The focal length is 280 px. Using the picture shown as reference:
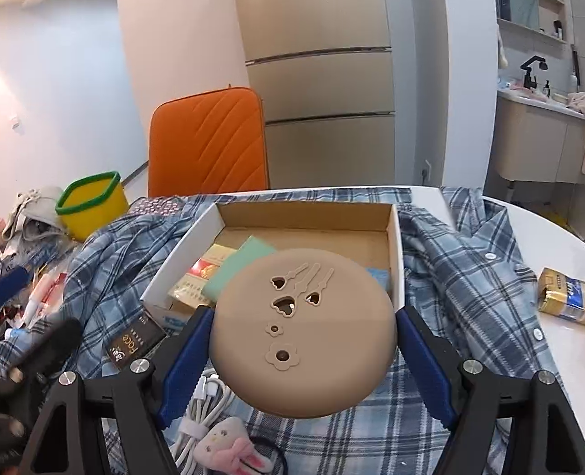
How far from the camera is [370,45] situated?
2.493ft

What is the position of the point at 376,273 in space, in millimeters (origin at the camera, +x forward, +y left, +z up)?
(256, -80, -34)

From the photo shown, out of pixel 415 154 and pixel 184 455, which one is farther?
pixel 415 154

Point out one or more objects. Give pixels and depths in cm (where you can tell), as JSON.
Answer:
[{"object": "round tan soft case", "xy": [301, 336], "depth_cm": 10.4}, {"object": "blue plaid shirt", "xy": [465, 291], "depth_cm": 20.5}, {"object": "orange chair", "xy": [210, 140], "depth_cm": 56.1}, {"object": "cigarette pack", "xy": [571, 295]}, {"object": "open cardboard box", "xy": [397, 245], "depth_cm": 25.2}, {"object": "pink plush bunny clip", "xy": [233, 455], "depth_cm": 13.8}]

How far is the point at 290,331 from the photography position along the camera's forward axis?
0.106 meters

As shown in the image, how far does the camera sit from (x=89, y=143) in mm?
2242

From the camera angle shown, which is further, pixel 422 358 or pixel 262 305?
pixel 262 305

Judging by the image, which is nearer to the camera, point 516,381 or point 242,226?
point 516,381

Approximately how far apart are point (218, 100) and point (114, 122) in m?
2.947

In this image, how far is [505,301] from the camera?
0.194 meters

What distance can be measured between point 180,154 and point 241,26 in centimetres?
57.1

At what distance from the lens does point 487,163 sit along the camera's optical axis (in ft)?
3.313

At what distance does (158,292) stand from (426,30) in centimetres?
140.8

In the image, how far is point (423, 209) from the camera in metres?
0.366

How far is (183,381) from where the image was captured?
0.079m

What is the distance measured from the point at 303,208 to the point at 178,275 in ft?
0.562

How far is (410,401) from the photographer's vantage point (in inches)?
6.63

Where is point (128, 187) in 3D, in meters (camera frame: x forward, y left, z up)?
(2.859, 1.940, 0.577)
